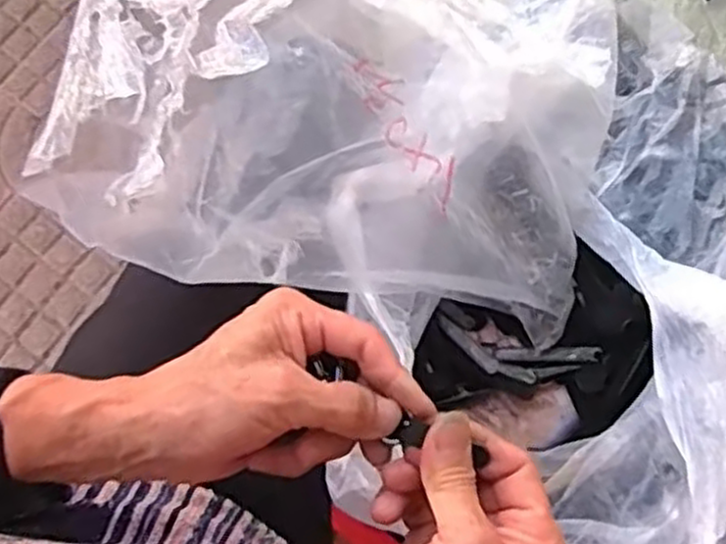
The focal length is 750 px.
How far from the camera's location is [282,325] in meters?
0.330

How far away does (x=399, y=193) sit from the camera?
1.706 feet

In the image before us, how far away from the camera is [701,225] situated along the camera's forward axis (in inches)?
18.68

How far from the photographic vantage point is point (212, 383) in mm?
312

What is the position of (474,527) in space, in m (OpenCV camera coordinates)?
(0.043, 0.095, 0.291)

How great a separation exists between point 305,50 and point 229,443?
0.906ft

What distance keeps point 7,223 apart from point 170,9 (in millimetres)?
681

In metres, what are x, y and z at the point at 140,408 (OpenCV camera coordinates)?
(-0.085, 0.052, 0.316)

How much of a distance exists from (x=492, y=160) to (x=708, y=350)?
0.647 feet

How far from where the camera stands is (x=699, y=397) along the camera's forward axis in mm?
426

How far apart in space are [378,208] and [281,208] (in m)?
0.072

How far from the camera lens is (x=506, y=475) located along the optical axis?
32.6 cm

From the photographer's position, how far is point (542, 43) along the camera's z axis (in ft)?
1.577

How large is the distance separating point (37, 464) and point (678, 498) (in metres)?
0.331

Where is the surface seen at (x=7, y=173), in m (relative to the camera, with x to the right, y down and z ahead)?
(-0.423, -0.123, 0.959)

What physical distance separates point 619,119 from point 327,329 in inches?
11.53

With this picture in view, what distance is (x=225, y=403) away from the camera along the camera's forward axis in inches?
12.10

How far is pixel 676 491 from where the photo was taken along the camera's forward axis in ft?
1.415
